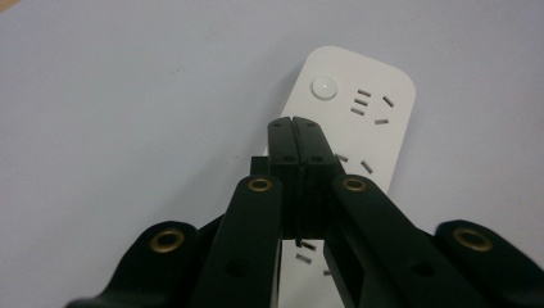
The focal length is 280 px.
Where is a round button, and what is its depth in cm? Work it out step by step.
Location: (323, 85)
Endpoints: (312, 87), (336, 87)
Size in pixels = 336 - 312 = 24 px
True size: about 1.4 cm
Depth = focal length * true size / size in pixels = 280 * 1.4 / 24 = 16.3 cm
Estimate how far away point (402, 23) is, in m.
0.22
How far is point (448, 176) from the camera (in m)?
0.18
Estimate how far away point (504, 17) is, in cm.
22.2
